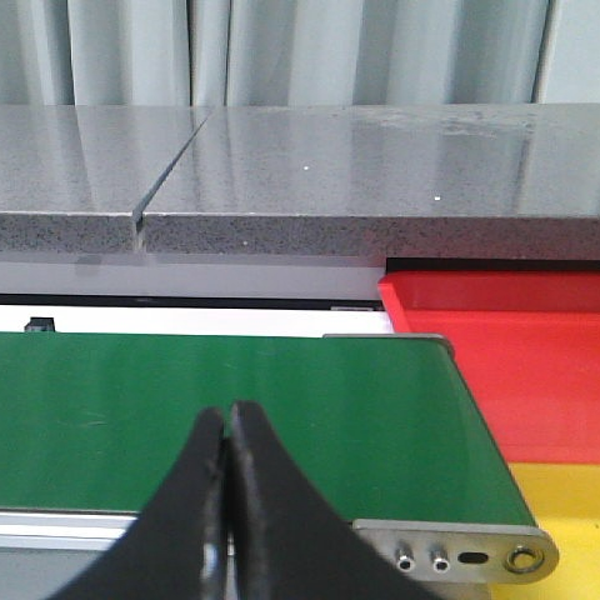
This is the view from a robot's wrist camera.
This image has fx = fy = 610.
If you stood beside the camera facing the same way as the lens, which side is the red tray near (539, 363) on, right or left?
right
Would lifting the red tray near (539, 363) straight up in the picture leave it on the left side of the image?
no
